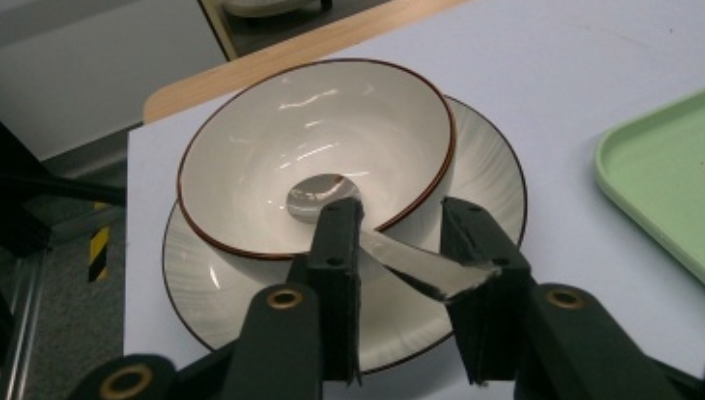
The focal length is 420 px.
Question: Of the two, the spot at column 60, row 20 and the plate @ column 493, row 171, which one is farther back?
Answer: the spot at column 60, row 20

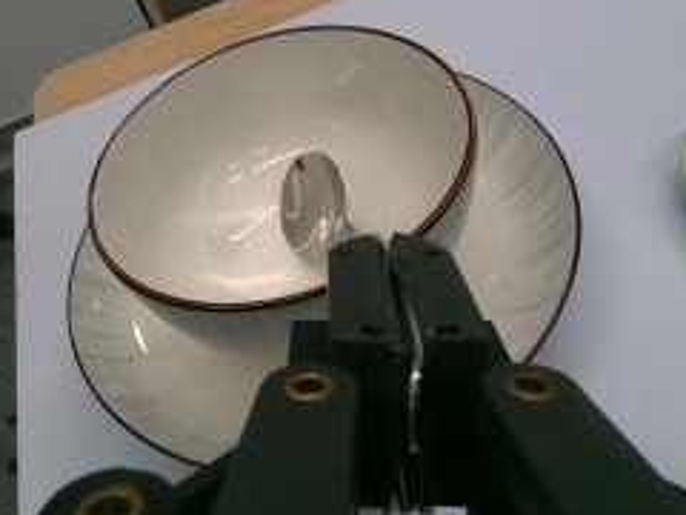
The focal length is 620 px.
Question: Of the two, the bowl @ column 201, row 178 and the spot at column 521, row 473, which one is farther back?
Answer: the bowl @ column 201, row 178

